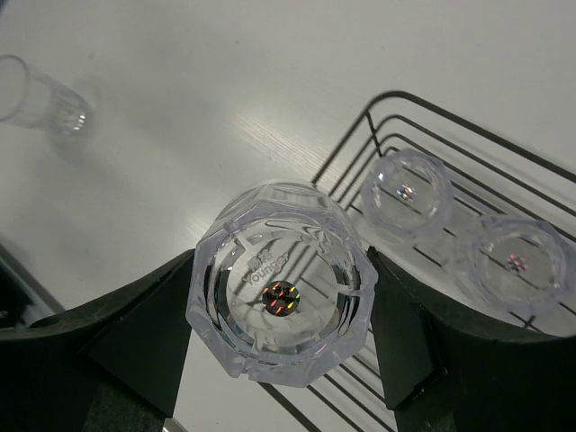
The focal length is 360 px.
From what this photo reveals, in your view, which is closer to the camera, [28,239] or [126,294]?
[126,294]

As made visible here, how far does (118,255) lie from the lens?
18.17 inches

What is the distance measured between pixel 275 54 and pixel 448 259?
30.7 cm

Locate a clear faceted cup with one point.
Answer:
(281, 283)

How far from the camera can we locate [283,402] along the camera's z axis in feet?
1.250

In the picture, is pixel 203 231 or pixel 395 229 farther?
pixel 203 231

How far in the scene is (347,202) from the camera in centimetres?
38.3

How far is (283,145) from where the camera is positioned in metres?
0.412

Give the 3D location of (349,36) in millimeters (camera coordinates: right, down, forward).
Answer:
(63, -204, 402)

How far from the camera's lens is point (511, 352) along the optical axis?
4.7 cm

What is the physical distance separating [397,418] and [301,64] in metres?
0.393

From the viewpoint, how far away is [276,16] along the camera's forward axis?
0.431m

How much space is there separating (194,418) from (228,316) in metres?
0.366

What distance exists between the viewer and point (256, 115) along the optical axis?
425 millimetres

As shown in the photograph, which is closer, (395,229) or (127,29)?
(395,229)

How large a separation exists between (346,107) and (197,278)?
0.323 m

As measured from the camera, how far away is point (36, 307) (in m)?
0.491

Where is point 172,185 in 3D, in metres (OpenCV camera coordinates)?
(-0.156, -0.036, 0.448)
